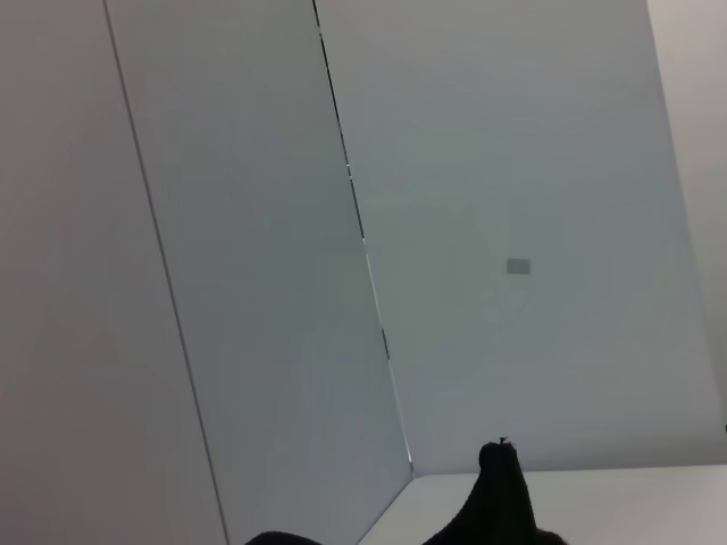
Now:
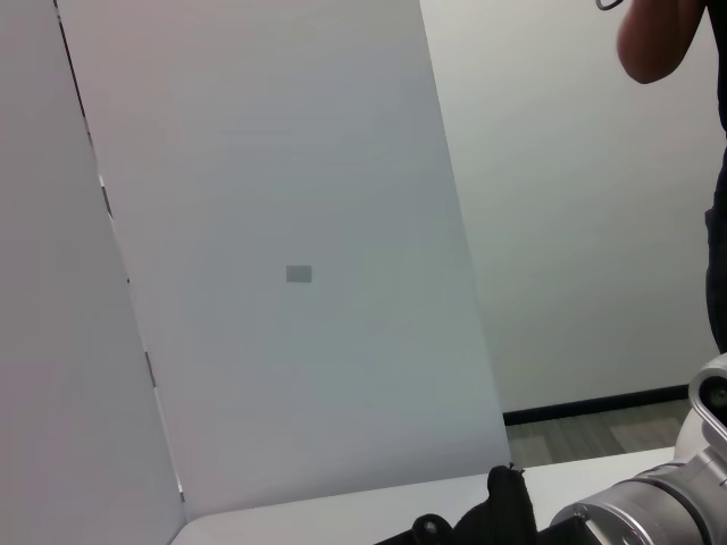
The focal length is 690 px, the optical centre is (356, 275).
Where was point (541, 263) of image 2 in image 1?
out of view
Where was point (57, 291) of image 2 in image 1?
[318, 275]
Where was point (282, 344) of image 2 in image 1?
[500, 330]
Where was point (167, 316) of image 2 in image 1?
[400, 299]
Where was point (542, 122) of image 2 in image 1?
out of view
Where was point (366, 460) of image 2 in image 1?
[577, 443]
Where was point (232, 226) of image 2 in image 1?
[458, 223]
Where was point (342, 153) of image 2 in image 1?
[563, 156]
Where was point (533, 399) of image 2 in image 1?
out of view
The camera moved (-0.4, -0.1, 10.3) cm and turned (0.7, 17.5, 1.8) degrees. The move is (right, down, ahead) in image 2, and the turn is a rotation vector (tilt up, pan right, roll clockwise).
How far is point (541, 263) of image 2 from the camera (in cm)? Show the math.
In image 1: out of view, so can't triangulate
Depth: about 225.7 cm
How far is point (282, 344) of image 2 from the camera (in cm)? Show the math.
In image 1: (500, 330)
Lens distortion: small
With the camera's turn undone = (500, 330) rotated by (-0.7, -17.5, -1.8) degrees = (289, 336)
Disparity in y = 336 - 344 = -8 px, too small to triangulate
Depth: about 82.7 cm
